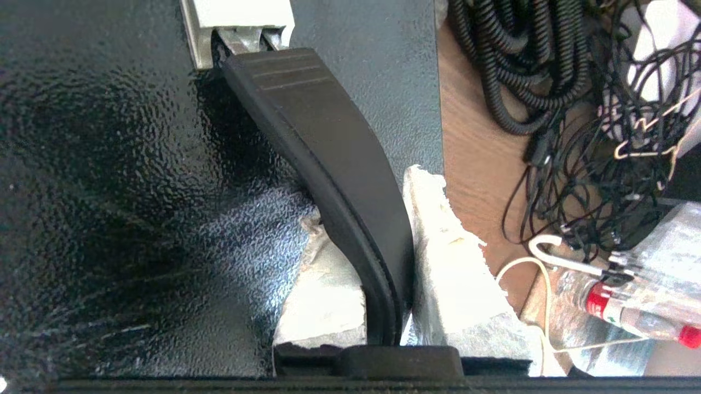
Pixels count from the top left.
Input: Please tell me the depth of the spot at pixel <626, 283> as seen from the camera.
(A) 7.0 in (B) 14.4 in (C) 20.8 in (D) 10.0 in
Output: (C)
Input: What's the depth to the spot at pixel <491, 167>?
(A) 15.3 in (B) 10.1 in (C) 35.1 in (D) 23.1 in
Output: (D)
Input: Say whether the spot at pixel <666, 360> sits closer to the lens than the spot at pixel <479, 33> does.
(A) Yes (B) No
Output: (B)
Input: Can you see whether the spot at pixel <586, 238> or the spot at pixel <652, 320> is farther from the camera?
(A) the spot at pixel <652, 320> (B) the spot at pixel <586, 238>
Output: (B)
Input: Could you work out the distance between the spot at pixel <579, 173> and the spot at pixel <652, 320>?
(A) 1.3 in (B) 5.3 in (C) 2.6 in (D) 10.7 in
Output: (D)
